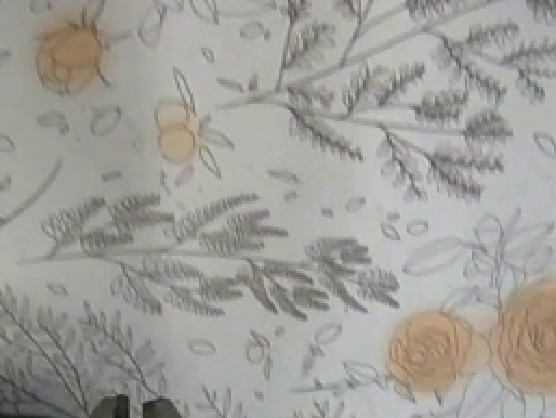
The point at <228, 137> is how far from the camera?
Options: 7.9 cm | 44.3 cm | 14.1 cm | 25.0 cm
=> 25.0 cm
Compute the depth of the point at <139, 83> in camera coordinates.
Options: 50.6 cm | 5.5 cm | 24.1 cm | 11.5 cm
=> 24.1 cm
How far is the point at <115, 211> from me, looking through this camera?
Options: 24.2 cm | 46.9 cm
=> 24.2 cm
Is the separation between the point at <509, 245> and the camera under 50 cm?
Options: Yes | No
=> Yes
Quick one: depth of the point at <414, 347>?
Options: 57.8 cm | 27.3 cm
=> 27.3 cm
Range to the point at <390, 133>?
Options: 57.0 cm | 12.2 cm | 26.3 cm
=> 26.3 cm
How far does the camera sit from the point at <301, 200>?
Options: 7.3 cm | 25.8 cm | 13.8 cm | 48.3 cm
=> 25.8 cm
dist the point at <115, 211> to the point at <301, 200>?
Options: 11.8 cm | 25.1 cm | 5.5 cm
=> 5.5 cm
